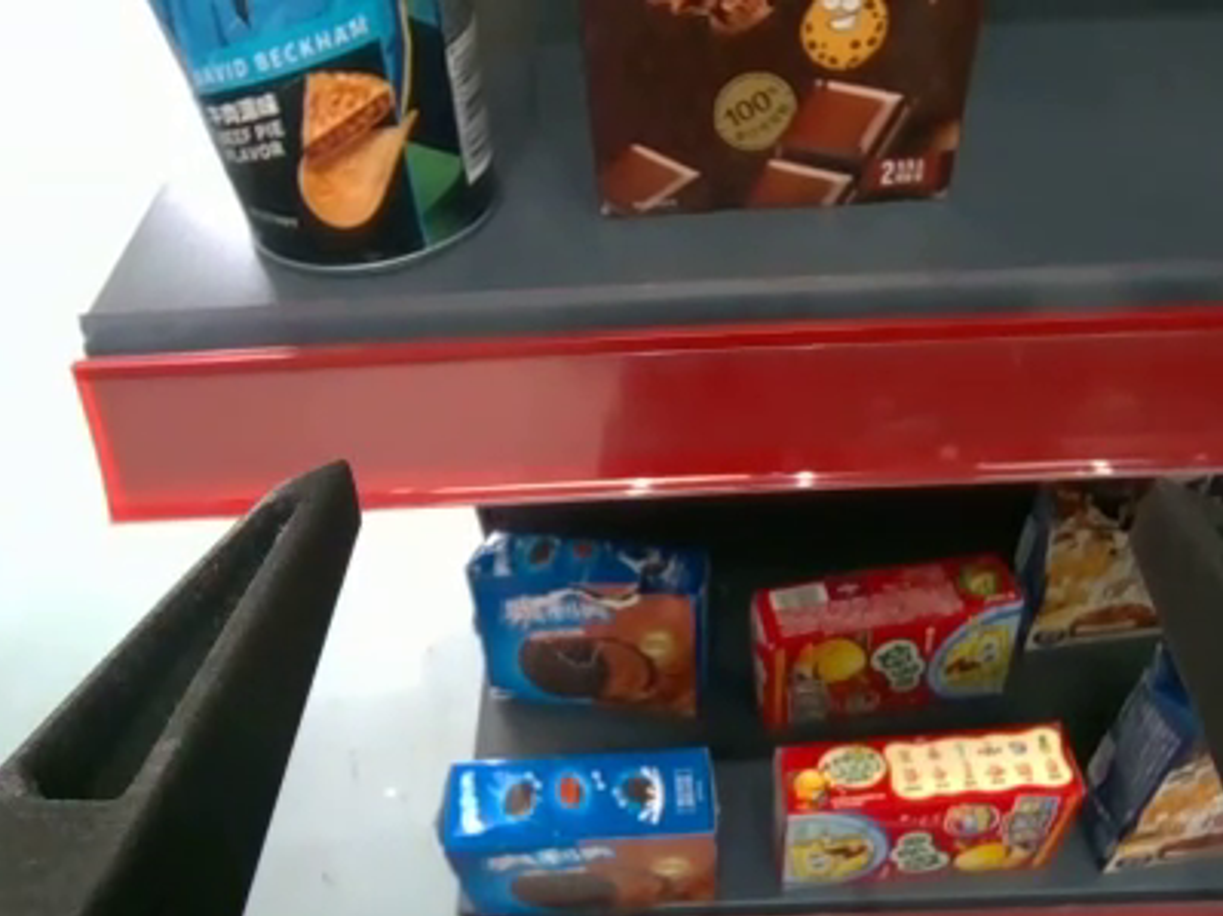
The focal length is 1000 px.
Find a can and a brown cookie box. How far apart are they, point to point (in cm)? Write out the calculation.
Can: pixel (335, 81), depth ≈ 22.2 cm
Brown cookie box: pixel (715, 71), depth ≈ 22.9 cm
Gap in the image plane ≈ 8.6 cm
Depth gap = 22.9 − 22.2 = 0.7 cm
Straight-line distance = √(gap in the image plane² + depth gap²) = √(8.6² + 0.7²) = 8.6 cm
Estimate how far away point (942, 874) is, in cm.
55.4
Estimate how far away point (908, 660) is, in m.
0.59
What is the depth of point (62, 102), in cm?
212.9
